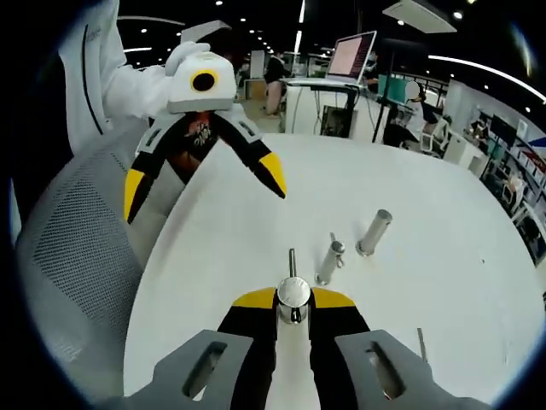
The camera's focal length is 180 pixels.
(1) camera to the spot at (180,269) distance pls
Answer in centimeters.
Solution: 18.4 centimeters
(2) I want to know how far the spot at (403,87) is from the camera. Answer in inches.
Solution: 45.0 inches
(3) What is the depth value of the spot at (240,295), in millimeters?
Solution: 171 millimeters
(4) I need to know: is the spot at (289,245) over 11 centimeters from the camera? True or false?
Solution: true
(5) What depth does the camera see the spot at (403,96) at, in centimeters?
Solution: 119.1 centimeters
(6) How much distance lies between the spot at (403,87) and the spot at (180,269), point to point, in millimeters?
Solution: 1995 millimeters
